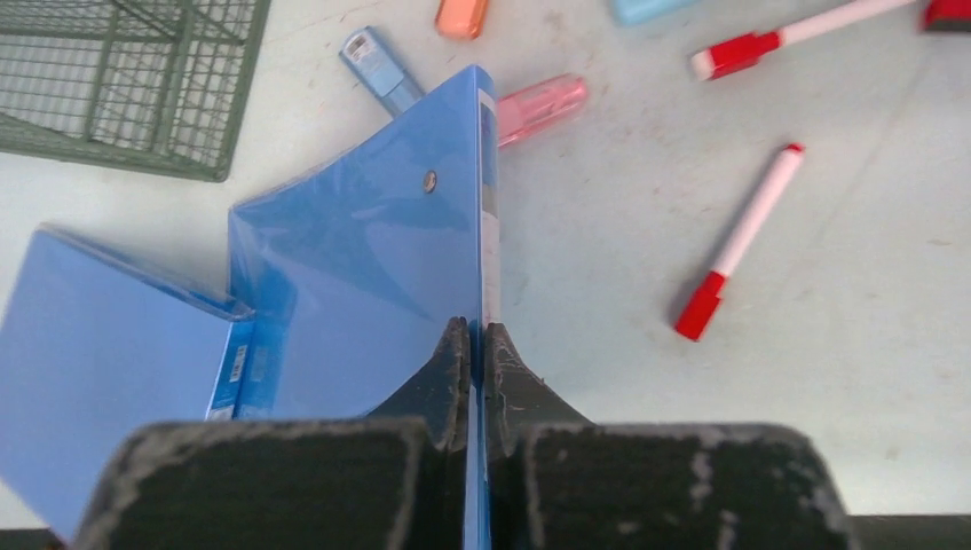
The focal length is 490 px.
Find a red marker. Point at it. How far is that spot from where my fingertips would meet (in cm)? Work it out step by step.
Where the fingertips would meet: pixel (482, 335), depth: about 14.9 cm
Red marker: pixel (696, 315), depth: about 22.8 cm
Forward = object depth - fingertip depth = 22.8 - 14.9 = 7.9 cm
Right of the fingertips: about 9.9 cm
Down from the fingertips: about 0.0 cm
Total distance = sqrt(forward^2 + right^2 + down^2) = sqrt(7.9^2 + 9.9^2 + 0.0^2) = 12.7 cm
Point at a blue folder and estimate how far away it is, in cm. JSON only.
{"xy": [123, 340], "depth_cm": 30.3}
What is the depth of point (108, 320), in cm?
31.1
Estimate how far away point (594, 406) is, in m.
0.248
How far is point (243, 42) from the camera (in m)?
0.329
